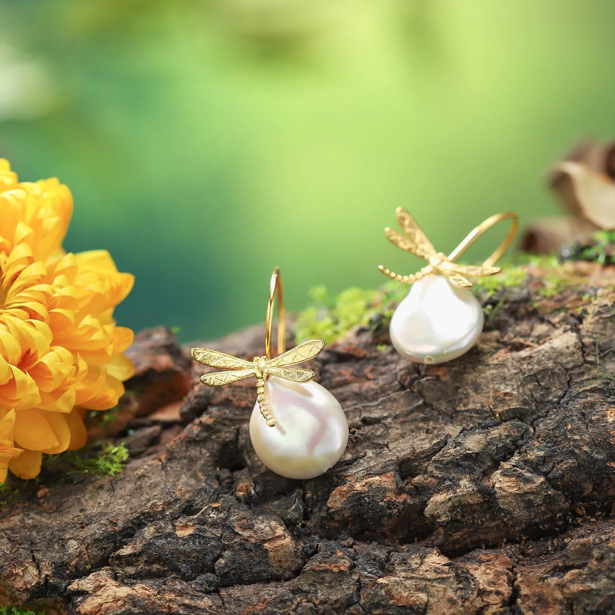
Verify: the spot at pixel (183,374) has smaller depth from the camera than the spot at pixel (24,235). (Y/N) N
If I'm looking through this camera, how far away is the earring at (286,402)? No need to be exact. The earring at (286,402) lies at roughly 12 cm from the camera.
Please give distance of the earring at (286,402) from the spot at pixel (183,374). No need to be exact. In the real scene, the earring at (286,402) and the spot at pixel (183,374) are separated by 3 cm, point to point.
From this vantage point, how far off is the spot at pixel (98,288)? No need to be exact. The distance from the camera to the spot at pixel (98,288) is 12 cm.
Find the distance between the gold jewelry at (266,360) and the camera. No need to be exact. The distance from the camera to the gold jewelry at (266,360) comes out to 12 cm.
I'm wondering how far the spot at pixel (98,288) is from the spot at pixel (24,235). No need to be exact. The spot at pixel (98,288) lies at a distance from the spot at pixel (24,235) of about 1 cm.
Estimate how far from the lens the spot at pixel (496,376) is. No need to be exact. The distance between the lens and the spot at pixel (496,376) is 13 cm.
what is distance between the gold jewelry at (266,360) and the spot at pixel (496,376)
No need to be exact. A straight line from the gold jewelry at (266,360) to the spot at pixel (496,376) would be 3 cm long.
